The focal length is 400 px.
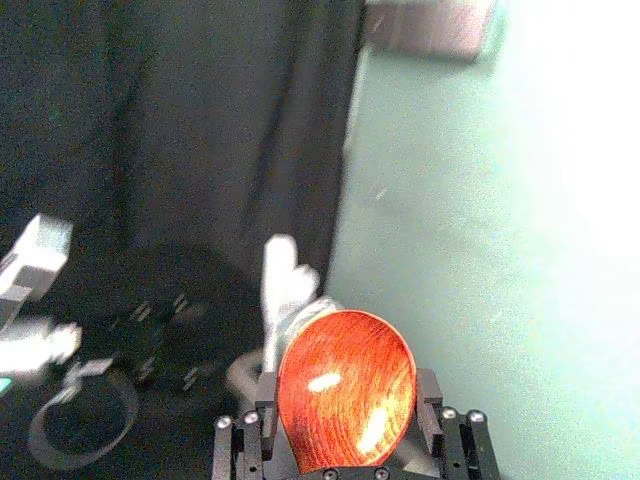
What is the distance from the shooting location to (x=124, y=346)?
384mm

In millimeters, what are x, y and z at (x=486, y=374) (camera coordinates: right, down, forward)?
(329, 264, 771)

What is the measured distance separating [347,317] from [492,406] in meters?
0.752

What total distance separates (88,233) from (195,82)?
1.134 feet

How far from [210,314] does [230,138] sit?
0.368 meters

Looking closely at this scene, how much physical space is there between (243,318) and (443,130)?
509 millimetres

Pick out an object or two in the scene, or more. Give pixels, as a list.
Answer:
- bowl (348, 390)

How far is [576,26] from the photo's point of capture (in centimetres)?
58.0

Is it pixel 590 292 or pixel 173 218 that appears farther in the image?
pixel 173 218

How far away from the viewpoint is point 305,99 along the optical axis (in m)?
0.840

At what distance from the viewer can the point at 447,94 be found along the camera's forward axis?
736 millimetres

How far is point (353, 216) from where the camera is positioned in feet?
3.099

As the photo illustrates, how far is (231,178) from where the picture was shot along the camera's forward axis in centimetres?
85.1

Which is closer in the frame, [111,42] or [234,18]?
[111,42]

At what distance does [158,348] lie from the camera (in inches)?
15.80

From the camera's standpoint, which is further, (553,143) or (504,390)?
(504,390)

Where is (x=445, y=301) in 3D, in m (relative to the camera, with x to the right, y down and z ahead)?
(0.259, 0.125, 0.809)

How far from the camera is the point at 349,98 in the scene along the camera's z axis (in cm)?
86.0
